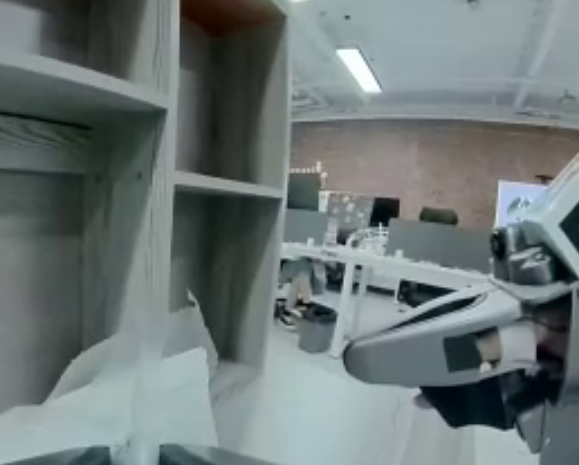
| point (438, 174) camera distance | 497.1 centimeters. |
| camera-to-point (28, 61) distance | 15.6 centimeters. |
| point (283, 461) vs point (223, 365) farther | Point (223, 365). |
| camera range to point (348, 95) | 494.7 centimeters. |
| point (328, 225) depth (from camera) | 262.5 centimeters. |
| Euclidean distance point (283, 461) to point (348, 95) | 516.0 centimeters. |
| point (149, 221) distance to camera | 29.1 centimeters. |
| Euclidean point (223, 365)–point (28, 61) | 48.4 centimeters. |
